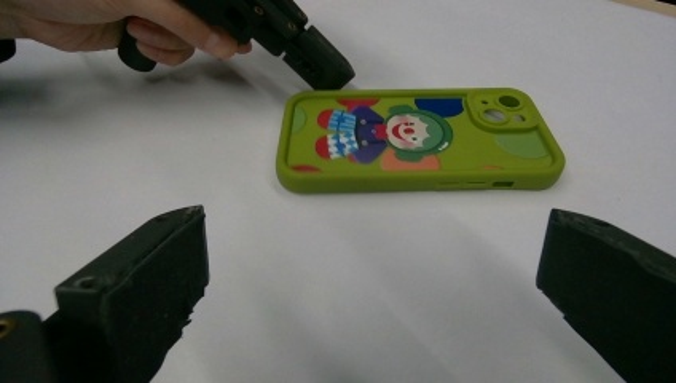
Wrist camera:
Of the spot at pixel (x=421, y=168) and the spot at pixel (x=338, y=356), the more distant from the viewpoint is the spot at pixel (x=421, y=168).
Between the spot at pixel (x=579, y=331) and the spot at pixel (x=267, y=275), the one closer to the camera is the spot at pixel (x=579, y=331).
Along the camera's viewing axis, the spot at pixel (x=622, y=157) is 194 millimetres out.
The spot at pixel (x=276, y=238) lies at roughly 171 millimetres from the camera.
